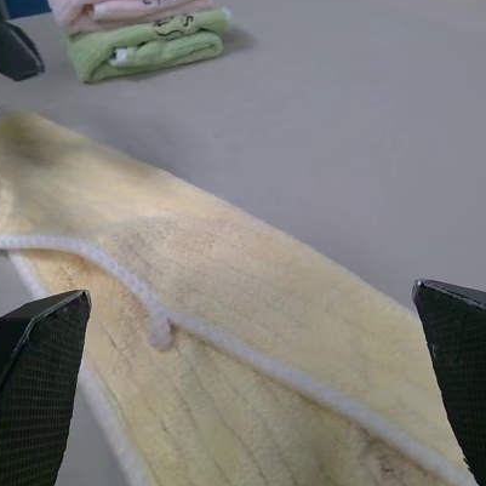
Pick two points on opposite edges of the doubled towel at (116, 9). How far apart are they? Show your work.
True size ≈ 16.3 cm
Opposite edges: (51, 9), (209, 9)
Apparent size = 209 − 51 = 158 px
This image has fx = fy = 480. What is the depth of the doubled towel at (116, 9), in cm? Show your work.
Depth = focal length × true size ÷ apparent size = 480 × 16.3 ÷ 158 = 49.5 cm
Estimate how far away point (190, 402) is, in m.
0.207
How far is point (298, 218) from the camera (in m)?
0.301
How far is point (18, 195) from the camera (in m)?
0.338
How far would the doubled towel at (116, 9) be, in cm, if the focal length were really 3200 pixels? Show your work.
Depth = focal length × true size ÷ apparent size = 3200 × 16.3 ÷ 158 = 330.1 cm
